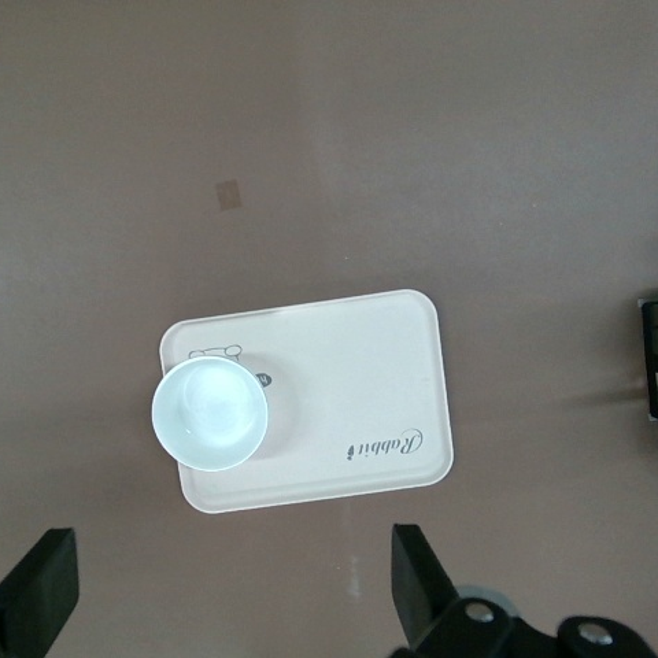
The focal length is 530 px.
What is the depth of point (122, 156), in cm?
57.5
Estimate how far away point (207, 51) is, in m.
0.563
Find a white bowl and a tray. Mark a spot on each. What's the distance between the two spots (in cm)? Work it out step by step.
White bowl: pixel (209, 410), depth ≈ 58.0 cm
Tray: pixel (350, 369), depth ≈ 58.5 cm
Gap across the image ≈ 16.1 cm
Depth gap = 58.5 - 58.0 = 0.5 cm
Straight-line distance = √(gap across the image² + depth gap²) = √(16.1² + 0.5²) = 16.1 cm
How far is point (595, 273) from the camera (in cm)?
57.3
